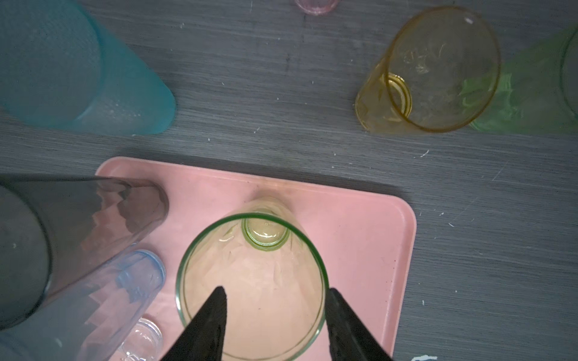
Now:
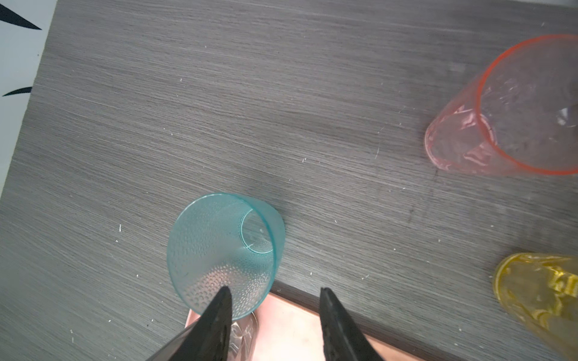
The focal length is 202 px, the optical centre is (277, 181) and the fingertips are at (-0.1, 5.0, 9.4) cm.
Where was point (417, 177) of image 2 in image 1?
[288, 26]
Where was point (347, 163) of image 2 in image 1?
[225, 21]
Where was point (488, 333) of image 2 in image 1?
[354, 151]
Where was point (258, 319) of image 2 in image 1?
[167, 194]
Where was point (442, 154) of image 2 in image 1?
out of view
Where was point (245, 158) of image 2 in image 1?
[119, 33]
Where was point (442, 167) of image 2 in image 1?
[309, 12]
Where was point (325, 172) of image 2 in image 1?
[205, 35]
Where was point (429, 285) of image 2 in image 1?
[308, 124]
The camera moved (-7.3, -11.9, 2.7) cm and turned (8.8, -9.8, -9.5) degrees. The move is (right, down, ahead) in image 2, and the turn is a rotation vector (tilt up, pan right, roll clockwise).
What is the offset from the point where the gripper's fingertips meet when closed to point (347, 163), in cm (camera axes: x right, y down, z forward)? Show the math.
Same point in image 1: (225, 21)
Lens distortion: small, but non-square pixels can throw off triangulation
Depth ≈ 23.4 cm
Right of the camera = (x - centre x) × depth / focal length = (347 - 277) × 23.4 / 202 = 8.1 cm
Down from the camera = (y - centre y) × depth / focal length = (163 - 181) × 23.4 / 202 = -2.1 cm
From the fingertips = (right, down, depth) - fingertips = (8.1, -2.1, 23.4) - (-0.1, 5.0, 9.4) = (8.2, -7.1, 14.0) cm
If I closed now, would that point be between the fingertips? no
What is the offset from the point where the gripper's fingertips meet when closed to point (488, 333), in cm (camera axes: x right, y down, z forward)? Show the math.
Same point in image 1: (354, 151)
Lens distortion: small, but non-square pixels can throw off triangulation
Depth ≈ 19.7 cm
Right of the camera ≈ 20.7 cm
Down from the camera ≈ 13.9 cm
From the fingertips = (right, down, depth) - fingertips = (20.7, 13.9, 19.7) - (-0.1, 5.0, 9.4) = (20.8, 8.9, 10.3) cm
If I closed now, would that point be between the fingertips? no
